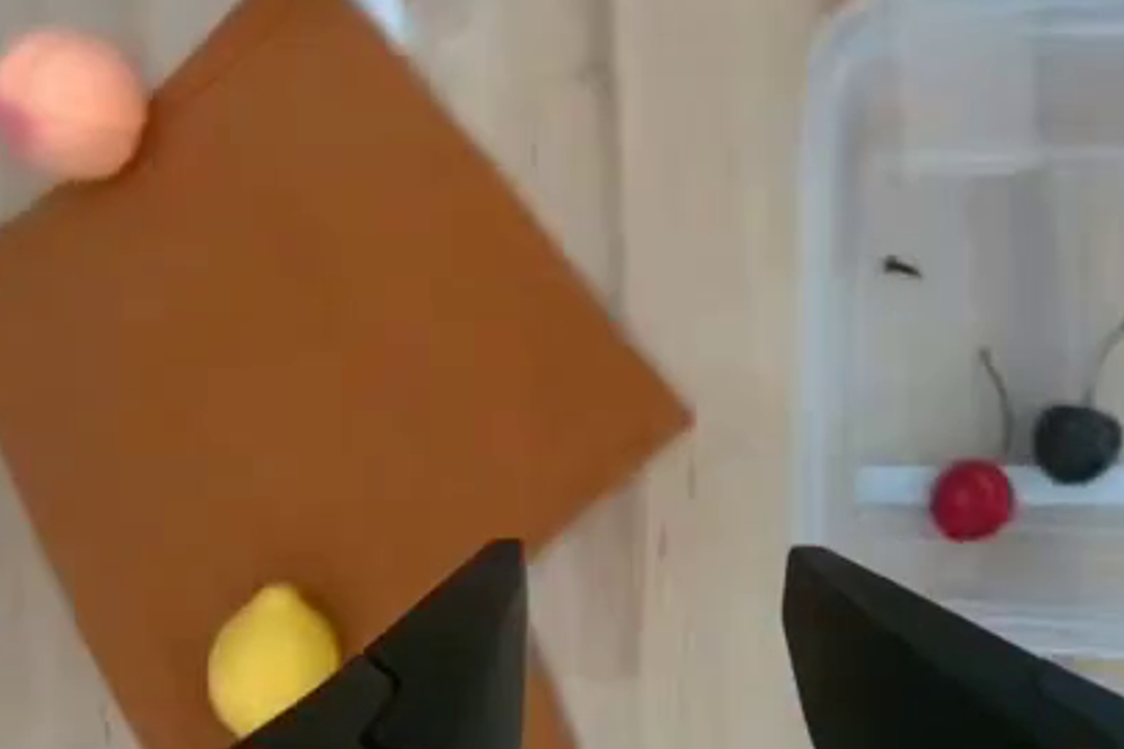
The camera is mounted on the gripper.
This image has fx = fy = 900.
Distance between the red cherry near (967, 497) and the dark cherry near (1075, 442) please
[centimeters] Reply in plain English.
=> The straight-line distance between the red cherry near (967, 497) and the dark cherry near (1075, 442) is 3.5 cm.
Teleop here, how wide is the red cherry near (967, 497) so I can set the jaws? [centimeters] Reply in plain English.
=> The red cherry near (967, 497) measures 2.4 cm across.
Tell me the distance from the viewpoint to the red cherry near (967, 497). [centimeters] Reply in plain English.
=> Relative to the camera, the red cherry near (967, 497) sits at a depth of 27.1 cm.
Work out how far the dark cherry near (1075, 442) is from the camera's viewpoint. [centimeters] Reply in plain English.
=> The distance between the camera and the dark cherry near (1075, 442) comes out to 26.4 cm.
